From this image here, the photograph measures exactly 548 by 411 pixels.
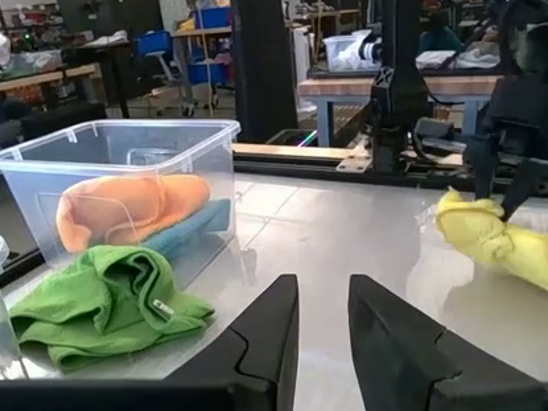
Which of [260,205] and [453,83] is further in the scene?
[453,83]

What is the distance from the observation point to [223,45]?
15.986 ft

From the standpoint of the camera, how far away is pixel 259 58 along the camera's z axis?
139.42 inches

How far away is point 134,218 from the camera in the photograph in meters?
0.448

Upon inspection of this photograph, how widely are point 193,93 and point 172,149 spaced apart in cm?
476.1

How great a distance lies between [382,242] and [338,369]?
0.720ft

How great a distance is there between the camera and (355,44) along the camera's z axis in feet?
5.716

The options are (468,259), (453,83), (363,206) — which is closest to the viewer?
(468,259)

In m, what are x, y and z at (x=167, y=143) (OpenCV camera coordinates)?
(-0.141, -0.082, 0.575)

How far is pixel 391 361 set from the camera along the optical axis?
71mm

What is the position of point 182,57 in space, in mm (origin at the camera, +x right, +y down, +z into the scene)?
(-1035, -1682, 4969)

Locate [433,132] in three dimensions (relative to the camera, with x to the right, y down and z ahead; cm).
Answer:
(16.6, -7.5, 44.2)

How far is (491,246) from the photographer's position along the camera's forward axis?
39.0 cm

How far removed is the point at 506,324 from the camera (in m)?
0.377

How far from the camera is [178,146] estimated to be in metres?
0.569

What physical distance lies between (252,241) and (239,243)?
0.71 inches

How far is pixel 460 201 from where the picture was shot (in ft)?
1.359

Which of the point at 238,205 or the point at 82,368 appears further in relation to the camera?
the point at 238,205

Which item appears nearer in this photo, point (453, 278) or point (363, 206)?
point (453, 278)

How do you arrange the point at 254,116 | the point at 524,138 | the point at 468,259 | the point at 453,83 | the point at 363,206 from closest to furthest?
1. the point at 524,138
2. the point at 468,259
3. the point at 363,206
4. the point at 453,83
5. the point at 254,116

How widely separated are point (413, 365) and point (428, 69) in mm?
1721

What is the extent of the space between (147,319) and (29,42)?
13.963ft

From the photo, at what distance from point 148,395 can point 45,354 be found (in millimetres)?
446
